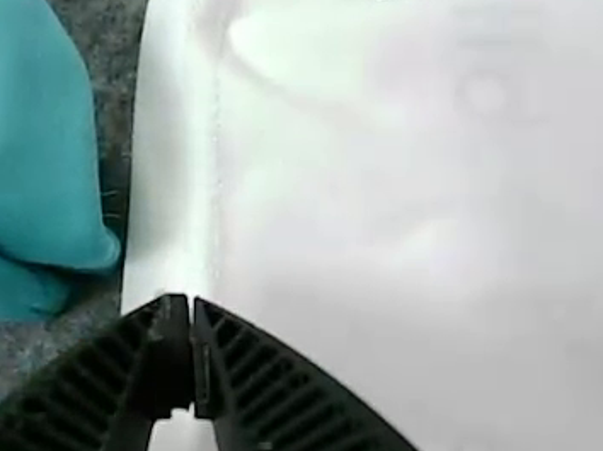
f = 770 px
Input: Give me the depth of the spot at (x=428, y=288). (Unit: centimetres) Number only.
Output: 15.5
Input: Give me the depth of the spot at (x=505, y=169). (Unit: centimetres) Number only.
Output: 16.1
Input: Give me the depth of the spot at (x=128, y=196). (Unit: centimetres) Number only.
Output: 15.5
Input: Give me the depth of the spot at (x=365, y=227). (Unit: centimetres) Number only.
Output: 15.5
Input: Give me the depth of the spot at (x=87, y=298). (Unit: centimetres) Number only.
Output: 15.6
